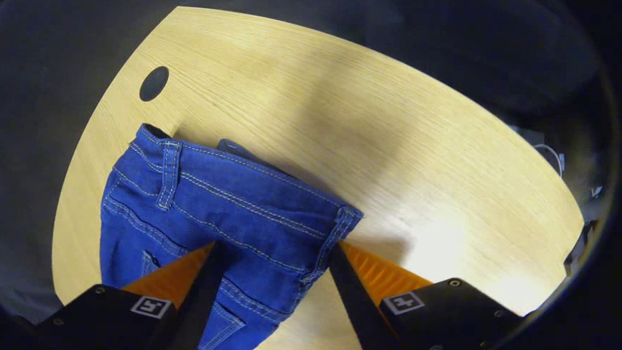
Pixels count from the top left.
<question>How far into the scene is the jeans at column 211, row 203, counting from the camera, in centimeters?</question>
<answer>From where the picture was taken, the jeans at column 211, row 203 is about 14.4 cm away.</answer>
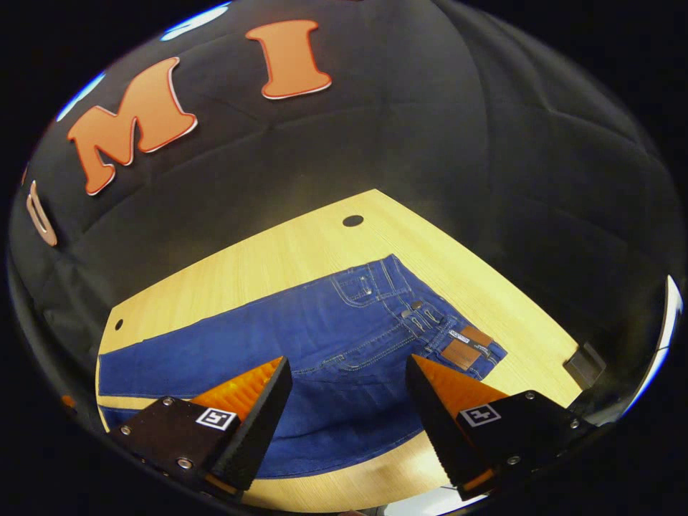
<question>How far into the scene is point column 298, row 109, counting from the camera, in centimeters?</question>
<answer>From where the picture was taken, point column 298, row 109 is about 41.4 cm away.</answer>
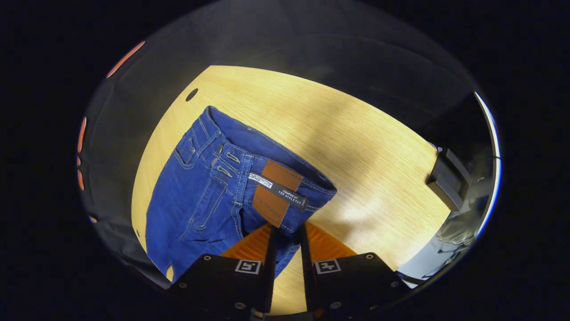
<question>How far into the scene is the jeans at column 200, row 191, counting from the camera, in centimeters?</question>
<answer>From where the picture was taken, the jeans at column 200, row 191 is about 18.2 cm away.</answer>
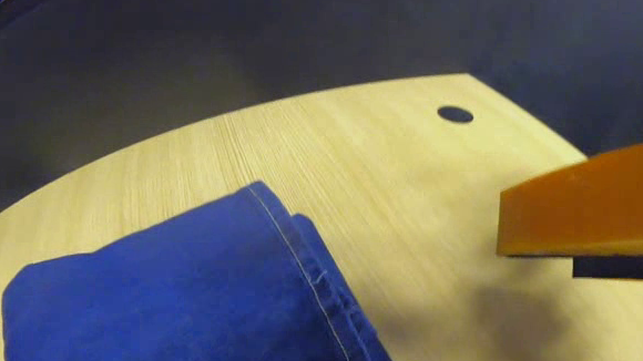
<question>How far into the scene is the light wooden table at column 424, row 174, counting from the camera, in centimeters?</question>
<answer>From where the picture was taken, the light wooden table at column 424, row 174 is about 41.2 cm away.</answer>
